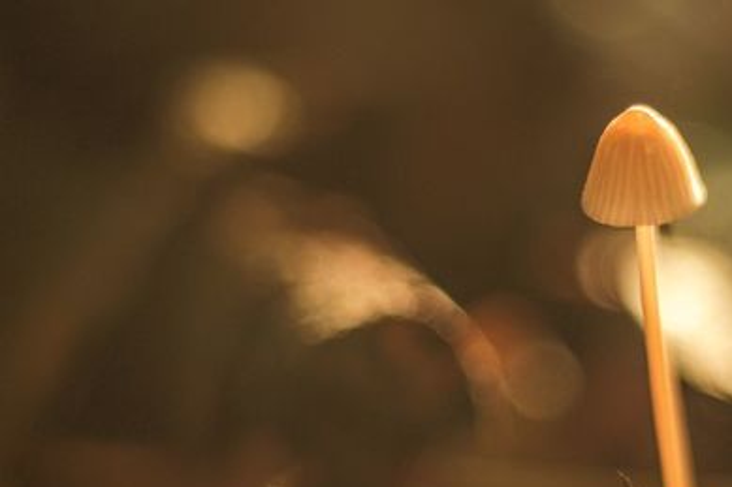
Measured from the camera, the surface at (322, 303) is 17.5 centimetres away.
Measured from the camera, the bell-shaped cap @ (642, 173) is 12.7 centimetres away.
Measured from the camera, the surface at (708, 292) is 18.6 centimetres away.
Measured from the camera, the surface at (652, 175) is 12.8 centimetres away.
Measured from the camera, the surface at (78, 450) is 17.7 centimetres away.
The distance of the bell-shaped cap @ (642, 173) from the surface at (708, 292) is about 6.1 centimetres.
